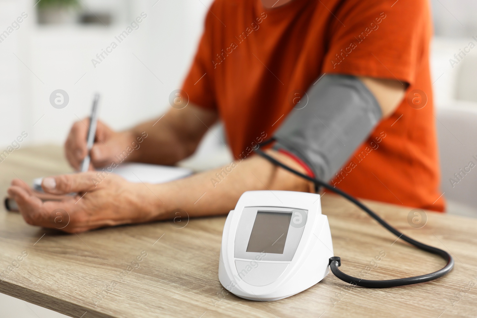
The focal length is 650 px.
Distance, the white blood pressure monitor at (275, 245) to the point at (169, 192)? (Unit: cm) Roughly is fine. Format: JSON -> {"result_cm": 23}
i need the depth for the pen at (90, 133)
(Unit: cm) Roughly is fine. Format: JSON -> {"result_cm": 108}
Range to the gray blood pressure cuff? (Unit: cm) Roughly is fine. Format: JSON -> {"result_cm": 97}
how much deeper in the frame is the point at (169, 192) than the white blood pressure monitor at (275, 245)
(Unit: cm) Roughly is fine. Format: JSON -> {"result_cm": 18}
